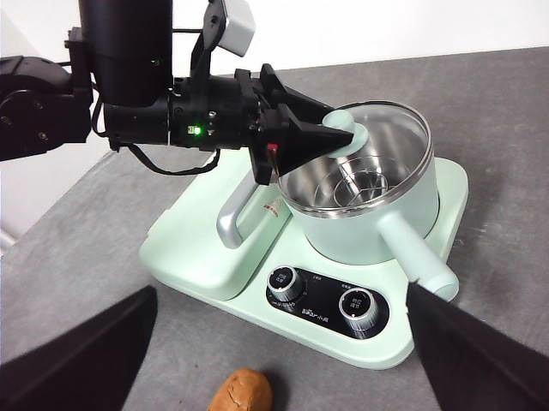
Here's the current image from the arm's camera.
is the knob located at column 285, row 280 thinner than 0.6 inches across
Answer yes or no.
no
What's the range from the camera to the knob located at column 285, row 280, in inches? Roughly is fine.
Measured from the camera, the knob located at column 285, row 280 is 16 inches away.
